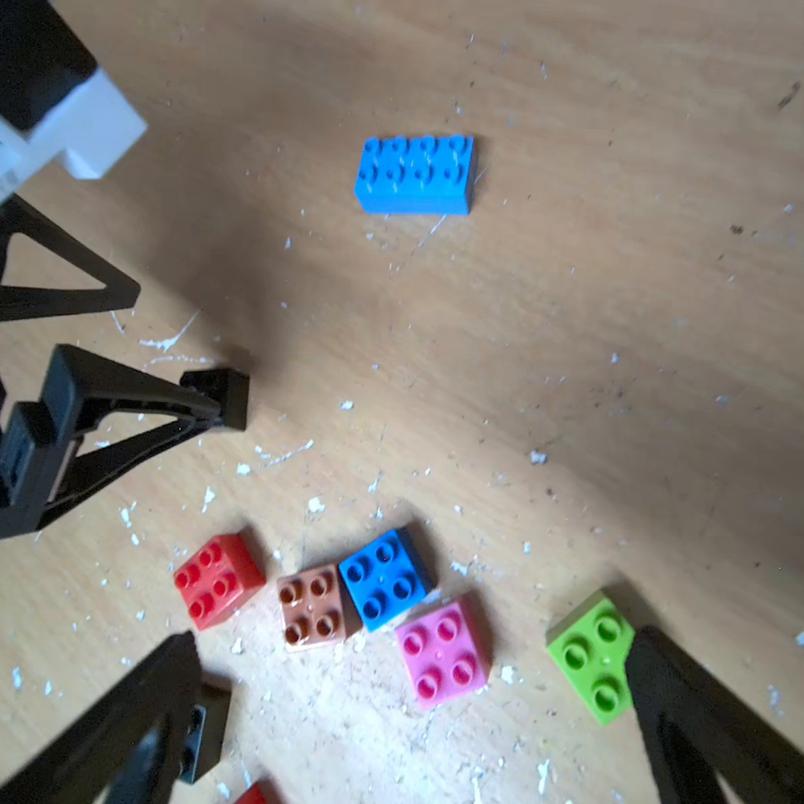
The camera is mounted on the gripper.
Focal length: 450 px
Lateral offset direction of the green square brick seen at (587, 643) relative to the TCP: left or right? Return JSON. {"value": "right"}
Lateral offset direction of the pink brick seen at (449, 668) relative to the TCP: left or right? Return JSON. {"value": "right"}
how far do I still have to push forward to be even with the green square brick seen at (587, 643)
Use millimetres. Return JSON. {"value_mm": 56}
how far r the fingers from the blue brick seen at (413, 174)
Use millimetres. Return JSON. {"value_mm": 218}
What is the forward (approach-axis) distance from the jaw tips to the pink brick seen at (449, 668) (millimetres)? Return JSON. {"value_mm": 59}
